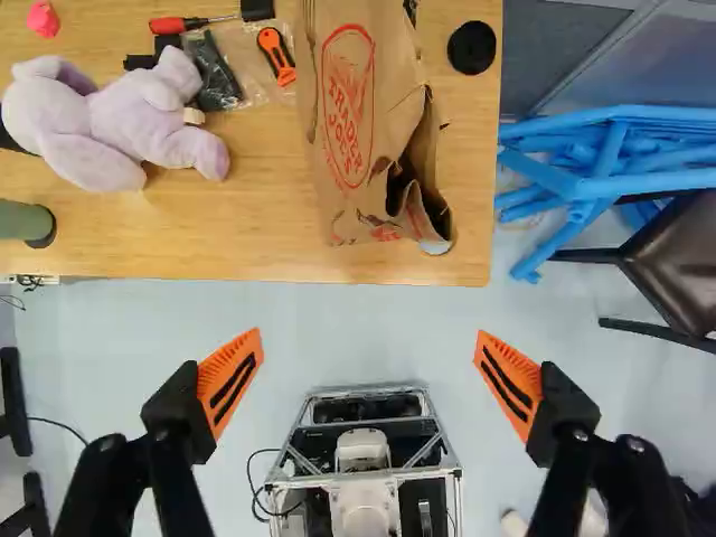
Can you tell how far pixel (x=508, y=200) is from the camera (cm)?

117.7

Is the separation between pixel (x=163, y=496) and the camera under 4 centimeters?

no

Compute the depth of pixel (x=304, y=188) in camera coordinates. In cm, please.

52.9

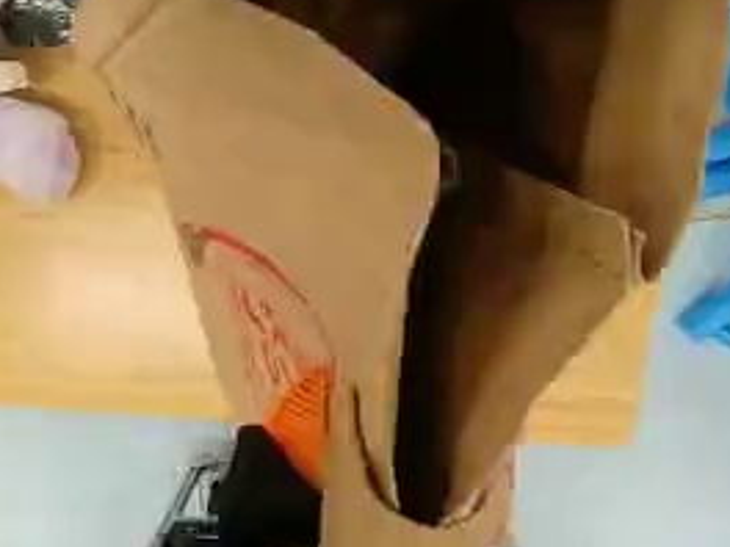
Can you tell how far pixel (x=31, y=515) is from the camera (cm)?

136.5

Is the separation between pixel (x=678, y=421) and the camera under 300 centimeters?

yes

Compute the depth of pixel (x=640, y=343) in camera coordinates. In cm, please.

61.0

